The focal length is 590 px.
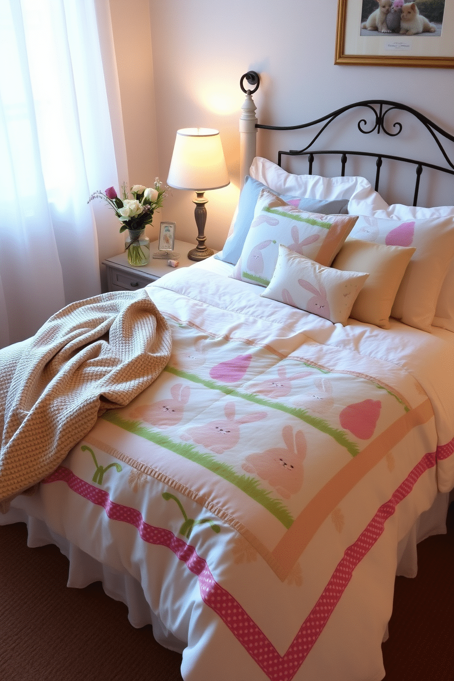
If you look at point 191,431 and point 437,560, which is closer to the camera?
point 191,431

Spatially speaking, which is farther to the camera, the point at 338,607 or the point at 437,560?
the point at 437,560

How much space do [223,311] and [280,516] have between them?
3.56 feet

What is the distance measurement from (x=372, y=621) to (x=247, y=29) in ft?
8.70

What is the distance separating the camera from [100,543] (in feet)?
5.26

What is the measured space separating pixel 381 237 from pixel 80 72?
1.71 metres

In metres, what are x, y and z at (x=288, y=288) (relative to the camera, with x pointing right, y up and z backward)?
(0.24, 0.20, -2.28)

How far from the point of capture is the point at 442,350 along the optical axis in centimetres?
207

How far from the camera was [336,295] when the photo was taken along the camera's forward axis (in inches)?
85.0

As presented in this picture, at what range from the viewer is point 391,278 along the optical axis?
216 centimetres

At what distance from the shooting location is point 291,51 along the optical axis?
276 cm

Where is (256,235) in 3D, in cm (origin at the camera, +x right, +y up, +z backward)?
(13, 44, -247)

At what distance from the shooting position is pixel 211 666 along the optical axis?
127 cm

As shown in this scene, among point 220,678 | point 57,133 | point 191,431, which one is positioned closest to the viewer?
point 220,678

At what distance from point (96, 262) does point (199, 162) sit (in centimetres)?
77

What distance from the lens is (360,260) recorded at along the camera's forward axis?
2.24 meters

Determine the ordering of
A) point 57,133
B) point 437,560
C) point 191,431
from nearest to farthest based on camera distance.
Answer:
1. point 191,431
2. point 437,560
3. point 57,133

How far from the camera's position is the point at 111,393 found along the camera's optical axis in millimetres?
1694

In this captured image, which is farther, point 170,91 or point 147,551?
point 170,91

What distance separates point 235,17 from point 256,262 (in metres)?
1.34

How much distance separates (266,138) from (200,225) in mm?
568

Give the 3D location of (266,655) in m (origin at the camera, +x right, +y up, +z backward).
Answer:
(0.09, -0.69, -1.28)

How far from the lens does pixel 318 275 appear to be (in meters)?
2.20
